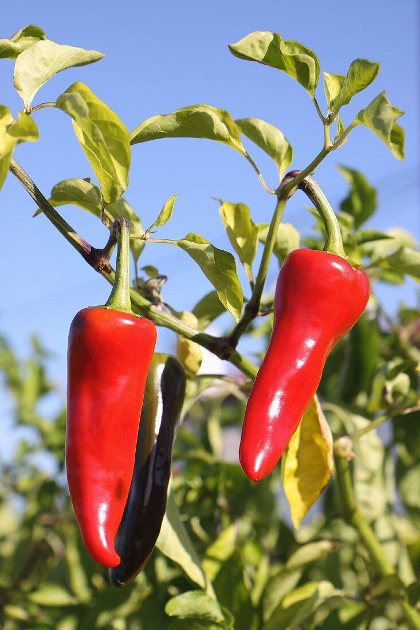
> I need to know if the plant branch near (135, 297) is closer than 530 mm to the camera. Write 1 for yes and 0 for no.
1
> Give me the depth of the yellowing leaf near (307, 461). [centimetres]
32.5 cm.
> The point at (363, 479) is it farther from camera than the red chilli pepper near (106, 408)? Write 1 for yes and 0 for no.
1
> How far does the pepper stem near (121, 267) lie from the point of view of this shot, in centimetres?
About 29.2 cm from the camera.
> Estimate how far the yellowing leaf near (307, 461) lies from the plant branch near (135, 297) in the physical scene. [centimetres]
It comes to 7.7 cm.
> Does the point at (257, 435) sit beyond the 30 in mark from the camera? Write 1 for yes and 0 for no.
0
